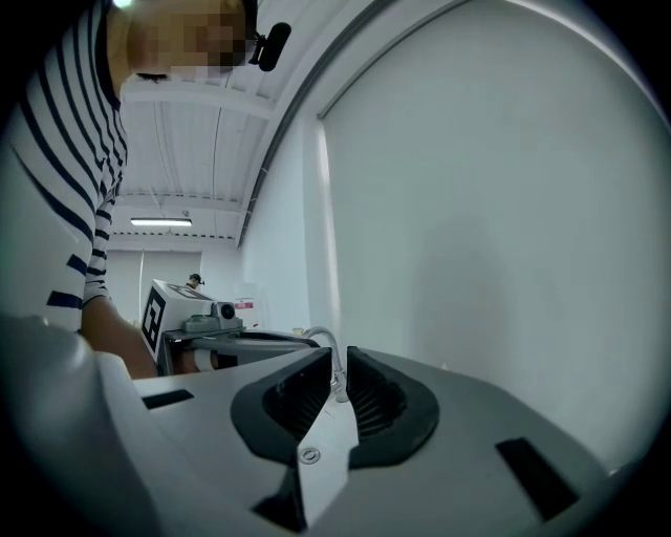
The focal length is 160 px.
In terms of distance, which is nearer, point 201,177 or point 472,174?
point 472,174

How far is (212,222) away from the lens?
114.27 inches

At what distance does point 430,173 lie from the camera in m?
0.427

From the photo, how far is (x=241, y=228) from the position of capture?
9.661 ft

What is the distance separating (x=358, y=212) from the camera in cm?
69.2

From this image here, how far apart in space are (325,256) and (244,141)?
5.910ft

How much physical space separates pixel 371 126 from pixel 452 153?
18.59 inches

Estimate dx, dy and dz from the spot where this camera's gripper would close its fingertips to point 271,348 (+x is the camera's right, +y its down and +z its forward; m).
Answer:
(-0.044, 0.009, 0.004)

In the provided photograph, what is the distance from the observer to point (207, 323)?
12.8 cm

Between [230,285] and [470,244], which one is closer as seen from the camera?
[470,244]

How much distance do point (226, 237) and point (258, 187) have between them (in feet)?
8.040

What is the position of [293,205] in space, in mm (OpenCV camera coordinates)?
(-258, -377, 888)

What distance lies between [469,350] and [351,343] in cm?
47.7

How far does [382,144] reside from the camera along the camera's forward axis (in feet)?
1.898

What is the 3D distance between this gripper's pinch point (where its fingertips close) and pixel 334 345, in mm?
374

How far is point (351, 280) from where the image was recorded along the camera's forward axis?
27.95 inches

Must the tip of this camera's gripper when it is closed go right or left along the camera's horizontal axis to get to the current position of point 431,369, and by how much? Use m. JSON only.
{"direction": "right", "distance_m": 0.055}

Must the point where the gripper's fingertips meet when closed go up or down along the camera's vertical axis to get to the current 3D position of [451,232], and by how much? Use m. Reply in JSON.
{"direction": "up", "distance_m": 0.155}

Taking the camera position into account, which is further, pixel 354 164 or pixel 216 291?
pixel 216 291

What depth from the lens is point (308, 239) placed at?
0.757m

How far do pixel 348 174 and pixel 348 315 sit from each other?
27.84 inches

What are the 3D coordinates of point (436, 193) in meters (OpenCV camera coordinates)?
(0.310, -0.232, 0.416)

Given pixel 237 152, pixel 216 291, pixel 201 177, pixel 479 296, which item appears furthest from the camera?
pixel 216 291

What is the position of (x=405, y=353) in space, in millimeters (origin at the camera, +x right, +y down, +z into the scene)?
(232, 289, 473)

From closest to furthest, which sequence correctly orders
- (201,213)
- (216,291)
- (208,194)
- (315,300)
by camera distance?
(315,300) < (208,194) < (201,213) < (216,291)

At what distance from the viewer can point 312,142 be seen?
35.96 inches

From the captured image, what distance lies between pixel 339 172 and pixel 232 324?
91.0cm
